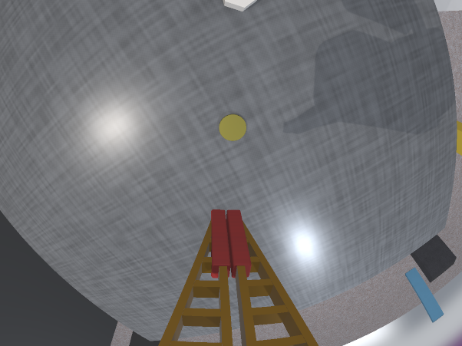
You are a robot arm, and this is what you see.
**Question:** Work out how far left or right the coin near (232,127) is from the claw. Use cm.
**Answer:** right: 1.1 cm

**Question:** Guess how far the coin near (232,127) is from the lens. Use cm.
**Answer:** 18.6 cm

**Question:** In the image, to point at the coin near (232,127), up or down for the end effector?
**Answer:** up

